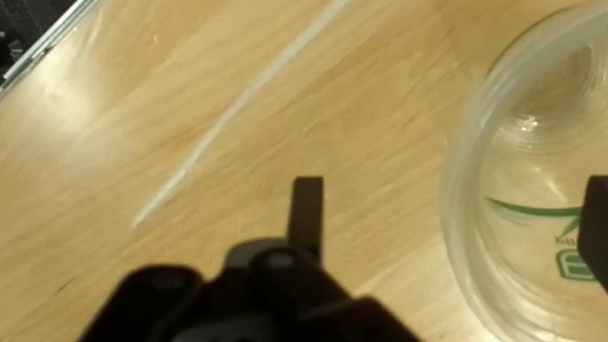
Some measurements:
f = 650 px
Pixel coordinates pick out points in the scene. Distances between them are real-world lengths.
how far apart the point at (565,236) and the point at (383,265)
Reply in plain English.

About 0.08 metres.

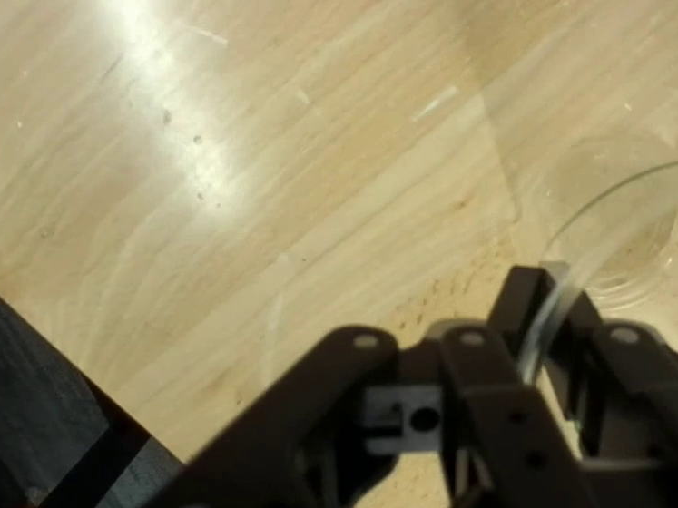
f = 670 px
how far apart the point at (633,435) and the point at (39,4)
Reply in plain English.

About 0.24 metres.

